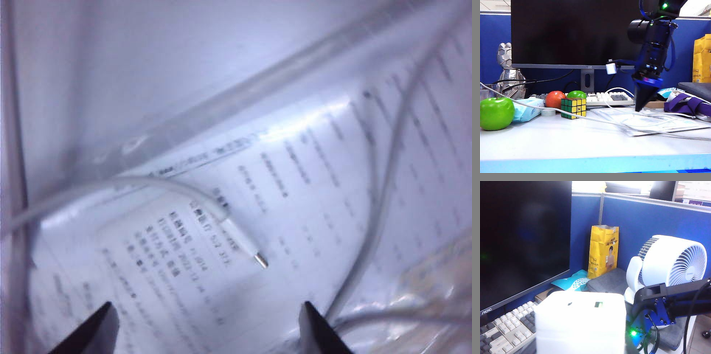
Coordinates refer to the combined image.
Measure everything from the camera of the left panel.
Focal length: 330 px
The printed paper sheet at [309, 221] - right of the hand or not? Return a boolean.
True
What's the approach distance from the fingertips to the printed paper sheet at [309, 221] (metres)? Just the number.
0.05
